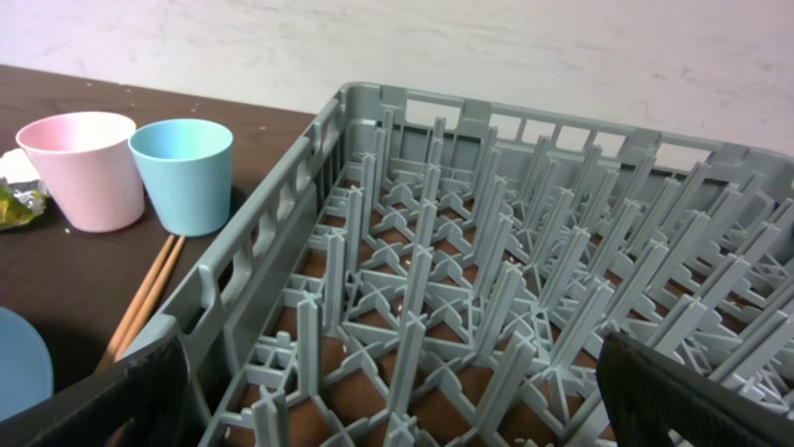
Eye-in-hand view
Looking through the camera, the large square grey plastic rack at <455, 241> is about 380 millimeters away.
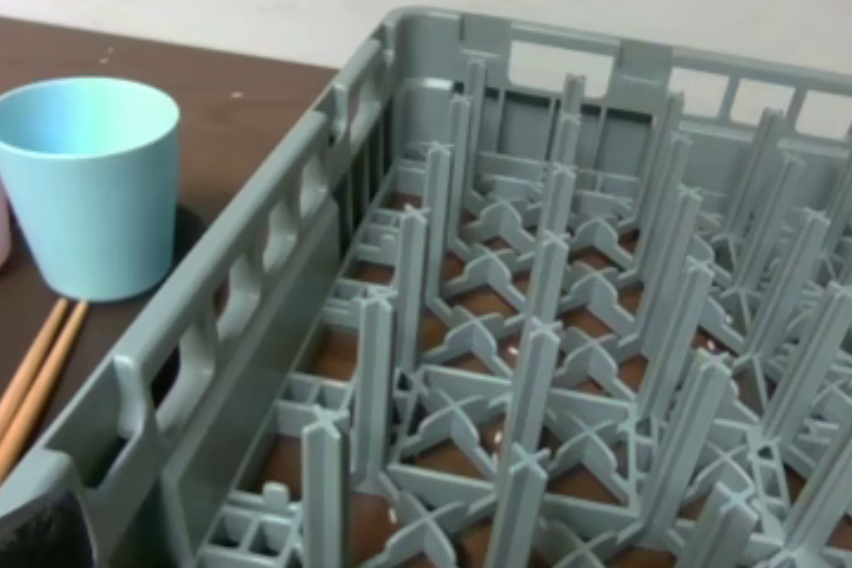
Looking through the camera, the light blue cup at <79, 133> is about 354 millimeters away.
